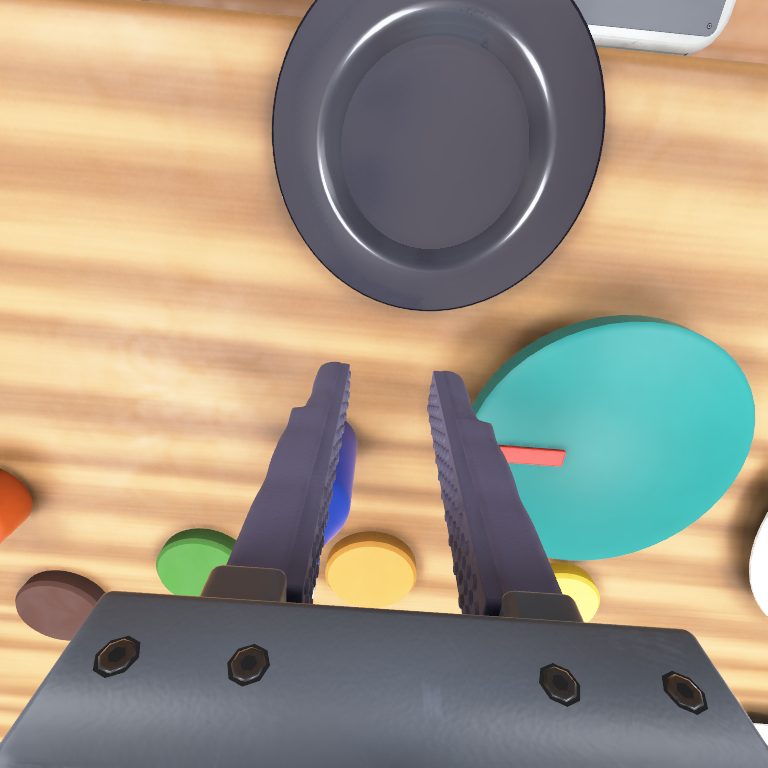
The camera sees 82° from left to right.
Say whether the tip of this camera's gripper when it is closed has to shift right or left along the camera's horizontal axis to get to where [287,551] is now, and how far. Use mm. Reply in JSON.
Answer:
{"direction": "left", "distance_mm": 20}

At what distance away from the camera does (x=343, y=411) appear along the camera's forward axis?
0.15 m

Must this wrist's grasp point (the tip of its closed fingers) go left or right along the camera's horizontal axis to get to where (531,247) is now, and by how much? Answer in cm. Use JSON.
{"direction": "right", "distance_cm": 8.1}

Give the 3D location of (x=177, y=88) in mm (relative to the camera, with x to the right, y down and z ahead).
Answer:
(-108, -155, 230)

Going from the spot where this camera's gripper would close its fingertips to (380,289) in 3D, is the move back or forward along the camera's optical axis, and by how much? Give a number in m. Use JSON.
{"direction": "forward", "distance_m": 0.090}

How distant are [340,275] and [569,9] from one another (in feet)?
0.54

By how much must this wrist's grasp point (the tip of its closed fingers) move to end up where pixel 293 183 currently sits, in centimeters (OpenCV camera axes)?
(-5.1, -10.8, 6.6)

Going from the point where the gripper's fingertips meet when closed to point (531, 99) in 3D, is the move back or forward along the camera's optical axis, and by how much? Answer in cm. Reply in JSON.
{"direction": "forward", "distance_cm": 5.5}

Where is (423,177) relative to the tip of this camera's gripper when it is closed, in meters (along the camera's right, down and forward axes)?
(0.020, -0.115, 0.074)

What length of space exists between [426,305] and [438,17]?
138mm

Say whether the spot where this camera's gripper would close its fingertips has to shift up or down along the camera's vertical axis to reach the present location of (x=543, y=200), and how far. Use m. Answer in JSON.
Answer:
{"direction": "up", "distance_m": 0.100}

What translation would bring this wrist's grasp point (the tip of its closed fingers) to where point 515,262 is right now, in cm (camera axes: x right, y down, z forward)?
(7.3, -7.1, 8.3)

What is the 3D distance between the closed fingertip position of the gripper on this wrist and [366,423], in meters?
0.15

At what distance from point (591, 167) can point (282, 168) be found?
16.2cm

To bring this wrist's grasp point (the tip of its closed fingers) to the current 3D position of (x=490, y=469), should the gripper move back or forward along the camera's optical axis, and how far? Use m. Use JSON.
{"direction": "back", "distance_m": 0.060}

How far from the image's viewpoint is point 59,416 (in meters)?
0.32

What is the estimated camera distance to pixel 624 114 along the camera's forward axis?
0.23m

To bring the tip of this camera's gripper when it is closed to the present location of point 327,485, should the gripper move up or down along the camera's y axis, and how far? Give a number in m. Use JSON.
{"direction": "down", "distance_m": 0.023}

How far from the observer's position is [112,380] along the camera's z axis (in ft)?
0.99

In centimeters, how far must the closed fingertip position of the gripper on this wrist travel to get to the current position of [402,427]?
15.2
